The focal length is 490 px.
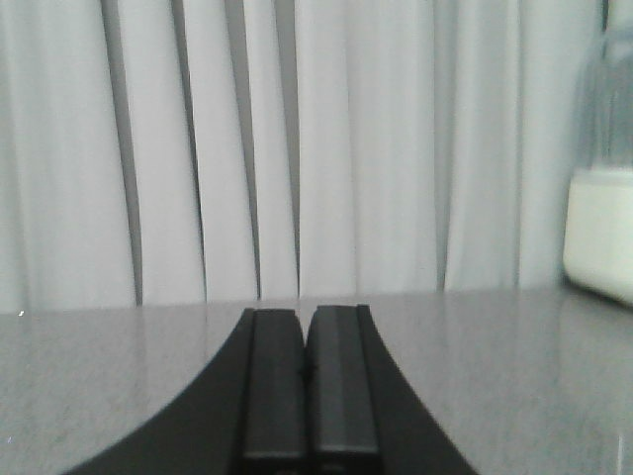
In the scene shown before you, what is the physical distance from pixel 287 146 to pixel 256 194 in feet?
0.281

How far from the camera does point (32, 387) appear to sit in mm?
500

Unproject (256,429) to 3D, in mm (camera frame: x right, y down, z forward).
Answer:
(-7, 32, 74)

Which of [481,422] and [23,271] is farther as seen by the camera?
[23,271]

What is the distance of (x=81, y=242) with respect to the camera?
28.94 inches

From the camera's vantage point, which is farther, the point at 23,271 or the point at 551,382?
the point at 23,271

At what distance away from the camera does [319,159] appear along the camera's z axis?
2.434ft

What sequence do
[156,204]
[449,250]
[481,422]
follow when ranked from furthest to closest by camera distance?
[449,250] → [156,204] → [481,422]

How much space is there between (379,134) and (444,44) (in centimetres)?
17.0

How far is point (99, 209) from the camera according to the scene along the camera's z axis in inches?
28.63

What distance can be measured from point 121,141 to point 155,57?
0.133 meters

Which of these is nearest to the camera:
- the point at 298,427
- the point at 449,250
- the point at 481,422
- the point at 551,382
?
the point at 298,427

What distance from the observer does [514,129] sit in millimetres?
799

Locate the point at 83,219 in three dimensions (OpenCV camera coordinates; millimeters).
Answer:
(-326, 3, 731)

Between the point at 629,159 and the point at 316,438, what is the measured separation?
813mm

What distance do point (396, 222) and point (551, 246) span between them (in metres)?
0.254

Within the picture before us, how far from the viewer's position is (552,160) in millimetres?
778

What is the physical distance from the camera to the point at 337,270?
30.49 inches

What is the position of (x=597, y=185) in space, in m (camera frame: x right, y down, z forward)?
(0.416, -0.045, 0.700)

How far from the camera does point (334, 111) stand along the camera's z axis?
0.739 meters

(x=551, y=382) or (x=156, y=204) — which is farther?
(x=156, y=204)

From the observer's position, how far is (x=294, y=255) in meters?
0.761

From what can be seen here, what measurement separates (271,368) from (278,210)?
65.9 centimetres
